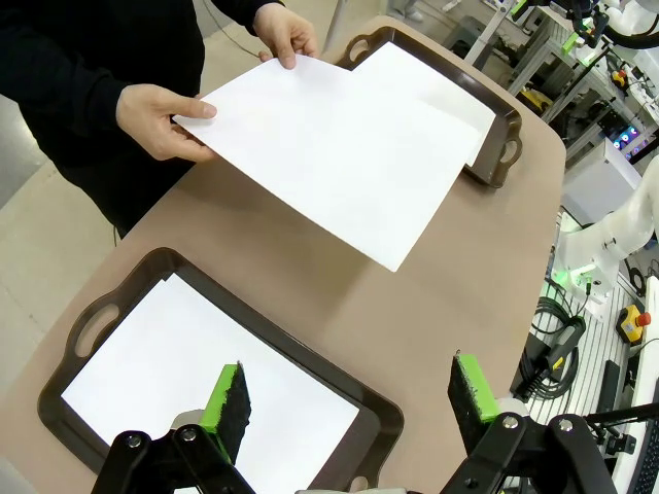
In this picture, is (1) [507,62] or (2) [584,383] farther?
(1) [507,62]

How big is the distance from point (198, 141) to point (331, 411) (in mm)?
362

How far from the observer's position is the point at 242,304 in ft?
1.447

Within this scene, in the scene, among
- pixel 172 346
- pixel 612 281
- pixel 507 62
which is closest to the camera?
pixel 172 346

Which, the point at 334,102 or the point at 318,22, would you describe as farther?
the point at 318,22

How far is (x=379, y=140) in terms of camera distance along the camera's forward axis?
411mm

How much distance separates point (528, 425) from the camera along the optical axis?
90 mm

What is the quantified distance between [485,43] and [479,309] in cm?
184.9

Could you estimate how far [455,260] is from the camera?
578 mm

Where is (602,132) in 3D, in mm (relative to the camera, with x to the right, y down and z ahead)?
(1675, -720, 1740)

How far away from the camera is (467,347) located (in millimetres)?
525

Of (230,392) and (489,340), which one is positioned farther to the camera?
(489,340)

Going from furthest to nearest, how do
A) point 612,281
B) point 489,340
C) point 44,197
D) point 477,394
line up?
point 44,197 → point 612,281 → point 489,340 → point 477,394

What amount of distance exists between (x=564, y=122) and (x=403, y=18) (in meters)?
1.379

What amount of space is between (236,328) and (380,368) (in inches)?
7.79

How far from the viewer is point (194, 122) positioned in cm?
39.3

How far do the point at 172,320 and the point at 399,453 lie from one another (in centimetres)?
34.3

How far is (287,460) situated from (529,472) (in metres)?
0.383

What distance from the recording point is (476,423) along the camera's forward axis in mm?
101

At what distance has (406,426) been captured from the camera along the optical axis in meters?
0.457

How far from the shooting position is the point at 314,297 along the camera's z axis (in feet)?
1.626

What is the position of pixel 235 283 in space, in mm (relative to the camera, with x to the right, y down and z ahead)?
(-121, 43, 476)

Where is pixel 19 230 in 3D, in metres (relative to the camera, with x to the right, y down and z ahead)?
(-1.341, -0.089, 1.216)
